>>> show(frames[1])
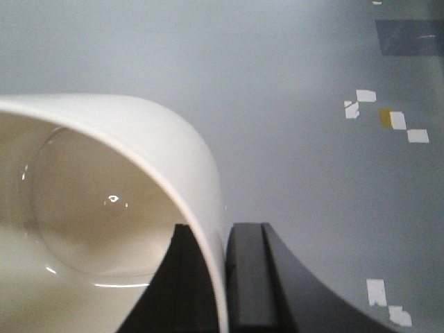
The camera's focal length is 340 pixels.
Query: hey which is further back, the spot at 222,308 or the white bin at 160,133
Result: The white bin at 160,133.
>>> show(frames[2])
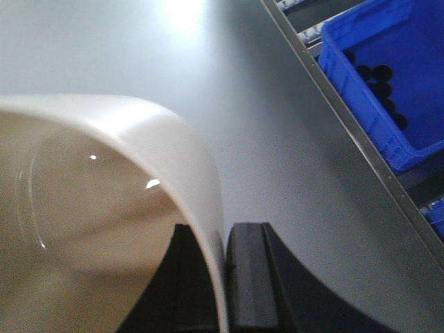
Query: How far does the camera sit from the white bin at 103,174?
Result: ~17.3 cm.
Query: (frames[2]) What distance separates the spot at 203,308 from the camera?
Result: ~7.9 cm.
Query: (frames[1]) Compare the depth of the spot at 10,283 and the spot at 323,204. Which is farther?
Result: The spot at 323,204.
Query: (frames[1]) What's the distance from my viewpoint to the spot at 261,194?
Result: ~115.1 cm.
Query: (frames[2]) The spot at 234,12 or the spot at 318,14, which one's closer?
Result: The spot at 318,14.
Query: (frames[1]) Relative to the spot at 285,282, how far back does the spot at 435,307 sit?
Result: ~96.5 cm.
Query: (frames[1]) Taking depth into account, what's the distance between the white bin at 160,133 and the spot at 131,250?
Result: ~8.4 cm.
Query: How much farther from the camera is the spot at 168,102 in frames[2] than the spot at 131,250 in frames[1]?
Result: 110.2 cm.
